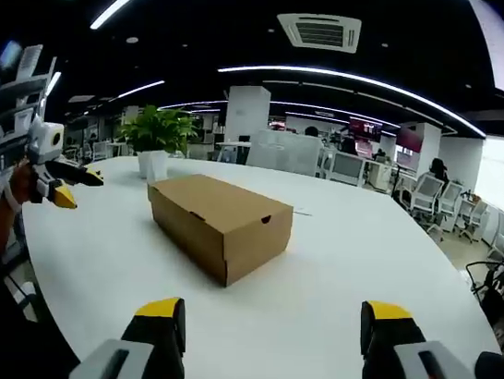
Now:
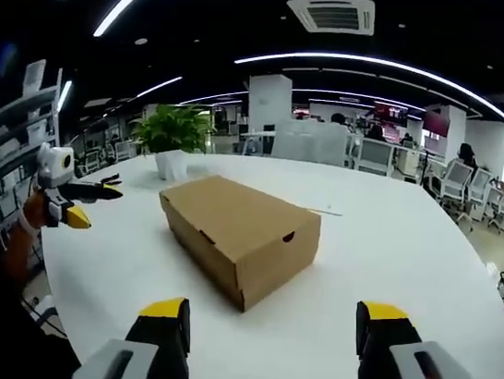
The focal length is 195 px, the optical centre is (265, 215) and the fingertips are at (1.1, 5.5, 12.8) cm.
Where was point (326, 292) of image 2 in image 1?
[299, 275]
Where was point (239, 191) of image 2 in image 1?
[222, 186]
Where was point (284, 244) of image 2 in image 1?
[262, 225]
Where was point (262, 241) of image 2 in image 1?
[245, 221]
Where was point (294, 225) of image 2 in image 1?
[272, 212]
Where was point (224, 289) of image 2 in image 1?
[207, 268]
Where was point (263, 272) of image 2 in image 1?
[244, 250]
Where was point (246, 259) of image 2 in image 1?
[232, 233]
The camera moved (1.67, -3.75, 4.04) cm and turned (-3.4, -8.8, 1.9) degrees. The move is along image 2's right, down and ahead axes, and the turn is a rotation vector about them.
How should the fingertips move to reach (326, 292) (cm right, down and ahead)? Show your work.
In image 1: (299, 275)
Lens distortion: too large to triangulate
Depth ≈ 26.6 cm
Right of the camera ≈ 9.2 cm
Down from the camera ≈ 11.6 cm
Offset = (right, down, depth) − fingertips = (9.2, 11.6, 26.6) − (1.1, 5.5, 12.8) = (8.1, 6.1, 13.8) cm
Between the fingers? no
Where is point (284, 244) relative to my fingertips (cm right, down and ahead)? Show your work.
In image 1: (262, 225)
Lens distortion: small
Without the rotation = (262, 225) rotated by (3.4, 8.8, -1.9) degrees = (292, 213)
Disparity in y = 213 − 244 = -31 px
Pixels from centre = 213 − 215 = -2 px
Depth = (focal length × move down − pixels from centre × move ahead) ÷ disparity = (195 × (-3.75) − (-2) × 4.04) ÷ (-31) = (-731.25 − (-8.08)) ÷ (-31) = -723.17 ÷ (-31) = 23.3 cm
Right of the camera = (x − centre x) × depth ÷ focal length = (284 − 265) × 23.3 ÷ 195 = 2.3 cm
Down from the camera = (y − centre y) × depth ÷ focal length = (244 − 215) × 23.3 ÷ 195 = 3.5 cm
Offset = (right, down, depth) − fingertips = (2.3, 3.5, 23.3) − (1.1, 5.5, 12.8) = (1.2, -2.0, 10.5) cm
Between the fingers? no
